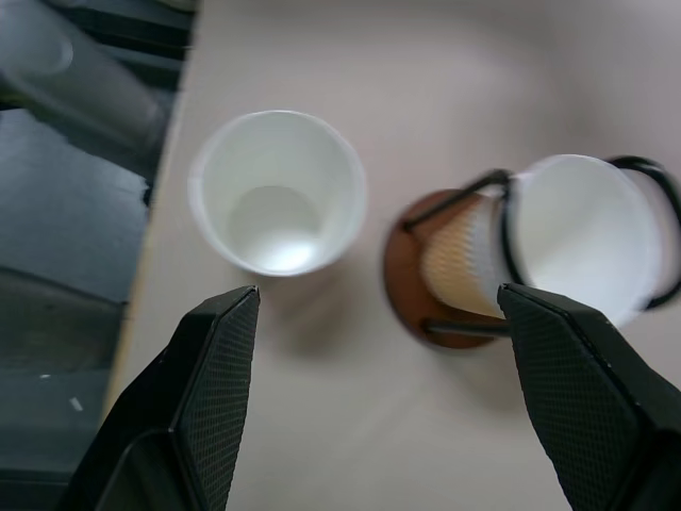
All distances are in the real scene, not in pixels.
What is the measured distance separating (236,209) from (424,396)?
0.169 metres

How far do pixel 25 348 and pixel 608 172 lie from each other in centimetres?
46.1

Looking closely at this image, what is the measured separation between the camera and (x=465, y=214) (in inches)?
8.83

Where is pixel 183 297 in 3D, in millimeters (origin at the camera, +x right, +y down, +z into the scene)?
(-90, 25, 247)

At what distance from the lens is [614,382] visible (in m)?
0.063

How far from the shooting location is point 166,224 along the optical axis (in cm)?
24.9

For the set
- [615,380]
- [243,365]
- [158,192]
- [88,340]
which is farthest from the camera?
[88,340]

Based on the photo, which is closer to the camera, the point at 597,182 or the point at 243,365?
the point at 243,365

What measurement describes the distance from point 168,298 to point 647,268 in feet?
0.800

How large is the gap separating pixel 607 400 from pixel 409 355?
0.701 ft

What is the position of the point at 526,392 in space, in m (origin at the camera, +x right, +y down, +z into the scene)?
(0.042, 0.030, 0.091)

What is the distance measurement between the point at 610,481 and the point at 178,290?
0.749ft

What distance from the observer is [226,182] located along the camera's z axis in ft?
0.722

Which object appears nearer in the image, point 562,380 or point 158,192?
point 562,380

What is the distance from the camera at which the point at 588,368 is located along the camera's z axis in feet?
0.222

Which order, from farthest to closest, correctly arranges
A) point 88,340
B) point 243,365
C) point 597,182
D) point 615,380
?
point 88,340, point 597,182, point 243,365, point 615,380

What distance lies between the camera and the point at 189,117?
261 mm

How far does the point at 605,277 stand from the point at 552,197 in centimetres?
4.5

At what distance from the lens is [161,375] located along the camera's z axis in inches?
2.55

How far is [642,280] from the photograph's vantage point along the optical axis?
0.182 m

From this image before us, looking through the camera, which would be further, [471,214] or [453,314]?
[453,314]

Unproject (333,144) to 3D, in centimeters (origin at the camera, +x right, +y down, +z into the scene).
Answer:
(-0.1, -5.3, 20.0)

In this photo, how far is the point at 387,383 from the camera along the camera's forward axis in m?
0.267
